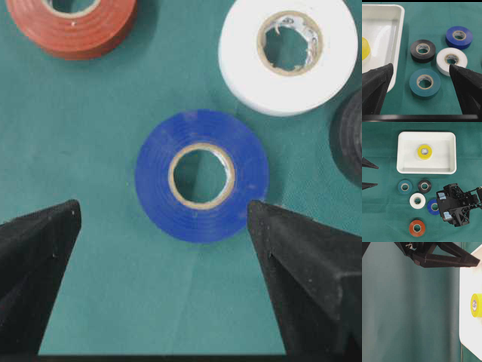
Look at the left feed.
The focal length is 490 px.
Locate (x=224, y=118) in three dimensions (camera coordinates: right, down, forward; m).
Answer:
(0.024, -0.034, 0.267)

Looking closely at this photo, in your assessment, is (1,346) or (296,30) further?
(296,30)

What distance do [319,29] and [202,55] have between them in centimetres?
6.5

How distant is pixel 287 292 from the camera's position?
124 mm

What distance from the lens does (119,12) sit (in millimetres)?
265

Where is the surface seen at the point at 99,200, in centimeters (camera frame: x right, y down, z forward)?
(-4.8, 1.1, 28.7)

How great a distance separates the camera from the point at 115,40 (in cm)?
27.4

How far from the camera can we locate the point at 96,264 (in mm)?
288

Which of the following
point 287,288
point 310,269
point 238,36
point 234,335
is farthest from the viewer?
point 234,335

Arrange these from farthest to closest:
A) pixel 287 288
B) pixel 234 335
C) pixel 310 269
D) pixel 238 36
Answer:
pixel 234 335
pixel 238 36
pixel 287 288
pixel 310 269

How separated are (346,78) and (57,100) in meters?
0.162

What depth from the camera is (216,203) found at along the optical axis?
0.884 feet

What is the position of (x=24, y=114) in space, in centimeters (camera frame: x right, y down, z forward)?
(-9.1, -3.9, 28.4)

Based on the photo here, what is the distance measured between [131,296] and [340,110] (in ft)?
0.524

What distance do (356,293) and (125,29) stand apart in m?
0.227

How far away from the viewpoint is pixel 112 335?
289 mm

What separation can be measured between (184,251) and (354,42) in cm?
14.9

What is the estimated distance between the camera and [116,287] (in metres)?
0.289

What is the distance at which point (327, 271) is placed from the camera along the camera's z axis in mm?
89

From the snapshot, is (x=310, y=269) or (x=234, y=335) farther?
(x=234, y=335)

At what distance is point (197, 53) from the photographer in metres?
0.282

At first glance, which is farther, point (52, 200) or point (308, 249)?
point (52, 200)

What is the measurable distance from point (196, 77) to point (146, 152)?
54 mm
